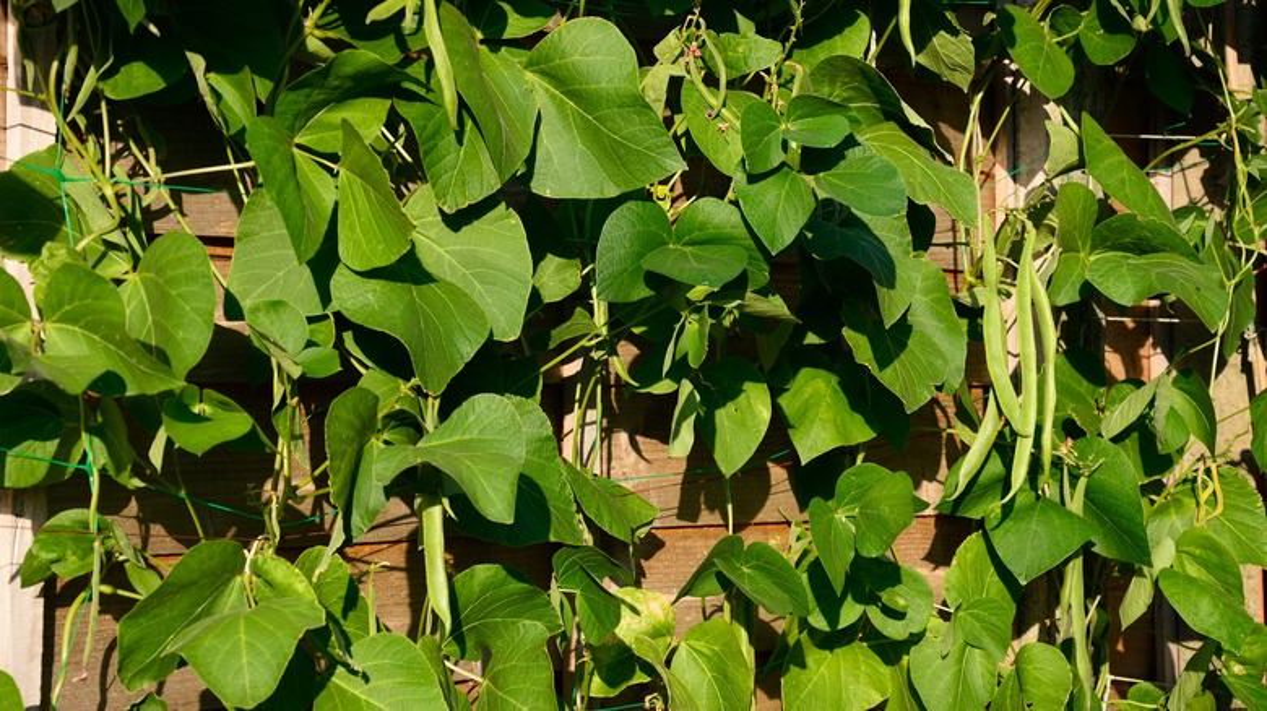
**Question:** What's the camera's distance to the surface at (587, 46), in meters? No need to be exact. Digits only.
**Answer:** 1.2

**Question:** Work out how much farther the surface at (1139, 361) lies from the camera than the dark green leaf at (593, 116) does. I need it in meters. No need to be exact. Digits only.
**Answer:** 0.4

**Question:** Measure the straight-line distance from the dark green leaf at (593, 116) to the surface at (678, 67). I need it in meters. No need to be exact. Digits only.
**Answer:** 0.1

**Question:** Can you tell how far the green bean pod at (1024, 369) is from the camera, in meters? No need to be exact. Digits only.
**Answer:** 1.3

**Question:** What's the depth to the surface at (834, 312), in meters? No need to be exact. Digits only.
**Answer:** 1.4

